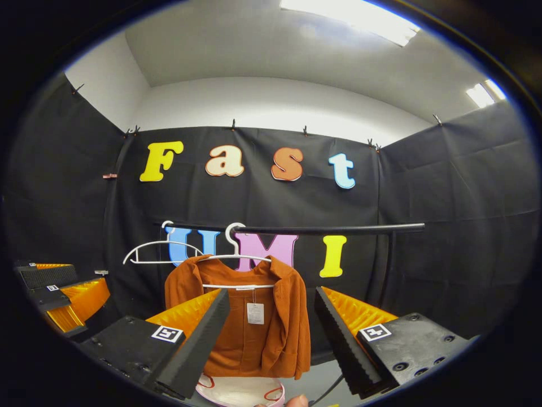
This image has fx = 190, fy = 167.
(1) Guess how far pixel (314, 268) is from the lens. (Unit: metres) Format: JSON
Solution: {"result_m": 0.96}
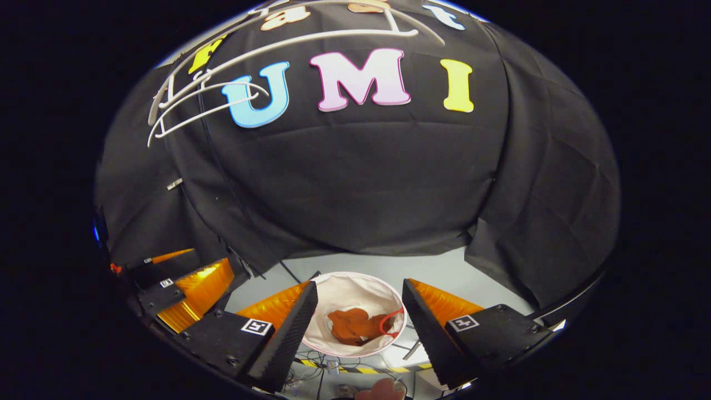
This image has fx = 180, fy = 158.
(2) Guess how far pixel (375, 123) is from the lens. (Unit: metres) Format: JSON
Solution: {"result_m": 0.60}
